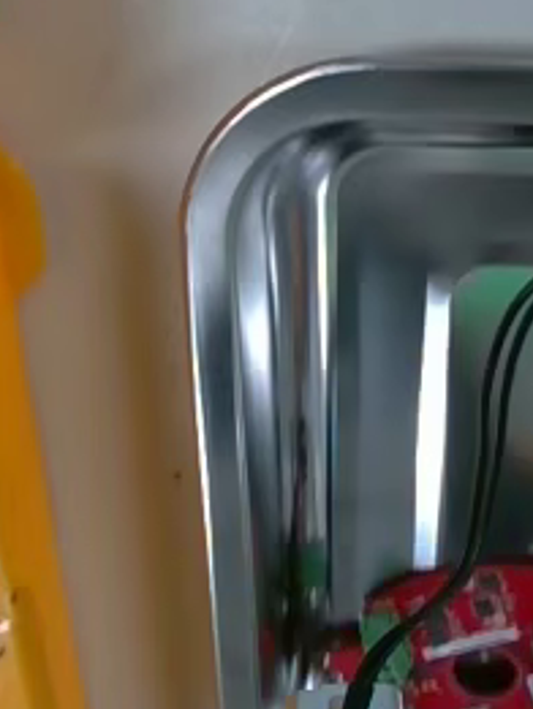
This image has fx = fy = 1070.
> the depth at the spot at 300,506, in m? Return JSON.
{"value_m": 0.287}
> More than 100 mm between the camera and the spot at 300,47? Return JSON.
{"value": true}
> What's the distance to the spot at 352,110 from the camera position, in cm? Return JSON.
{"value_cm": 20.0}
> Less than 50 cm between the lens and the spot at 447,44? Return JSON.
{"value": true}
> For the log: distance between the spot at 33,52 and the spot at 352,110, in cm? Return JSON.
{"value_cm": 7.9}
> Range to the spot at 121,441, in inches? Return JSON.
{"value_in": 11.5}
